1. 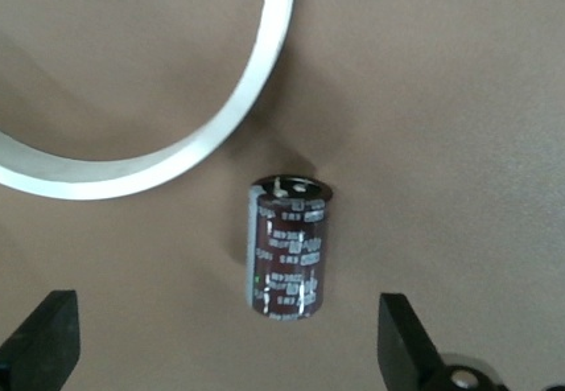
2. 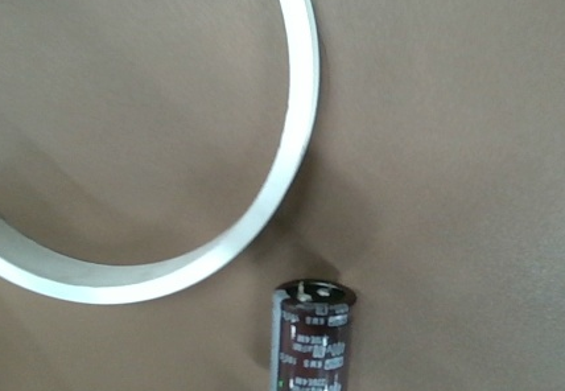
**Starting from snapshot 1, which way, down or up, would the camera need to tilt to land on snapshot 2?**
up

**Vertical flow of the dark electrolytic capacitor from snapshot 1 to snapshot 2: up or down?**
down

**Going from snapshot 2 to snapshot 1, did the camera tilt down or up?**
down

